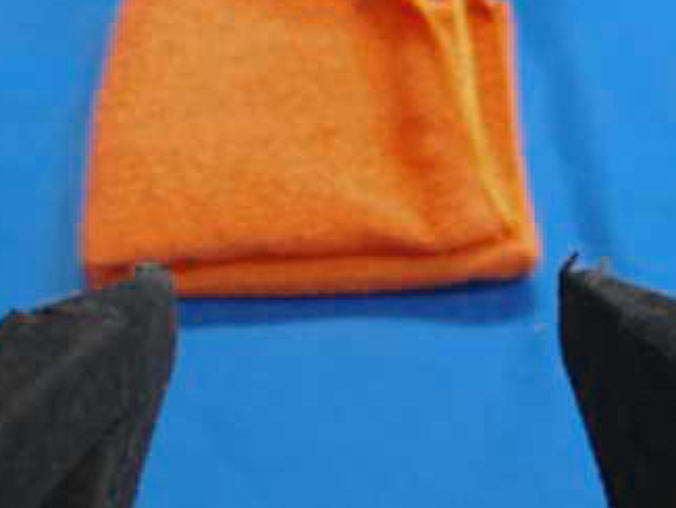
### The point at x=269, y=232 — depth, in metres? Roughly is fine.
Its depth is about 0.41 metres.

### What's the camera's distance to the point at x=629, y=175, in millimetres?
About 458 millimetres.

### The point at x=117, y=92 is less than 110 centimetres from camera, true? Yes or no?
yes

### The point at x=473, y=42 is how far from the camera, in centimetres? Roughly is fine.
49 centimetres, roughly.

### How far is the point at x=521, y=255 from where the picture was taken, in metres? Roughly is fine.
Estimated at 0.41 metres.

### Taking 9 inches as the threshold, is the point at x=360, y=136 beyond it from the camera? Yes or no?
yes

